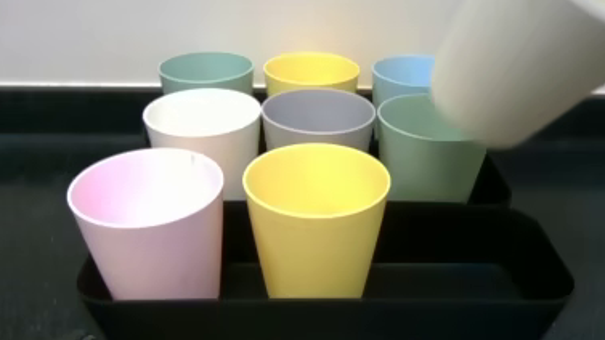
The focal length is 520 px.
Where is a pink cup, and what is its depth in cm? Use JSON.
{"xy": [145, 196], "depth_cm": 29.6}
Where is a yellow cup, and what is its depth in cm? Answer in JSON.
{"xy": [316, 185], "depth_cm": 31.1}
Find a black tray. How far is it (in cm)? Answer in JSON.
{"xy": [487, 310], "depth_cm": 27.7}
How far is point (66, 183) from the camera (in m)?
0.453
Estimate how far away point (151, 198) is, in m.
0.298
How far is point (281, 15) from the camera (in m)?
0.473
